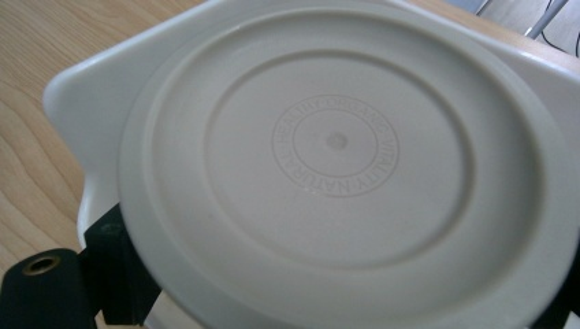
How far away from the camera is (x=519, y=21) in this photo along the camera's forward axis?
5.034 feet

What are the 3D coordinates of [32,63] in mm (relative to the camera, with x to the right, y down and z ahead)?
(-190, -74, 219)

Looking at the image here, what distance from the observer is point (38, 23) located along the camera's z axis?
0.246m

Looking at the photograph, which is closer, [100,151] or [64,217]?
[100,151]

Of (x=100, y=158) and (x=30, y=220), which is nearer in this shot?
(x=100, y=158)

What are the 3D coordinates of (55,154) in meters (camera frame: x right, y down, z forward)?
(-0.140, -0.006, 0.176)

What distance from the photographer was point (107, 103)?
97mm

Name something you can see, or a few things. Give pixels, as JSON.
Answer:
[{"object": "round white plastic lid", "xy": [335, 144]}]

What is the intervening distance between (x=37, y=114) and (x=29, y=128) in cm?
1.2

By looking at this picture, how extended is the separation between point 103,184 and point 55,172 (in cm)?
8.9

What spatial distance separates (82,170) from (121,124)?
9.4 cm

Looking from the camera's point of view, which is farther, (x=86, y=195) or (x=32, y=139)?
(x=32, y=139)

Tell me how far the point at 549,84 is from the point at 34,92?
1.311 ft

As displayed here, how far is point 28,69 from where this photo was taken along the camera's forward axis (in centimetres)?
21.5

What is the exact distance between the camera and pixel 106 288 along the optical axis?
0.064m

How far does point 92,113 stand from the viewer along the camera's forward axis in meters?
0.094

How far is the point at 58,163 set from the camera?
173mm

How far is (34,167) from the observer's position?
6.70 inches
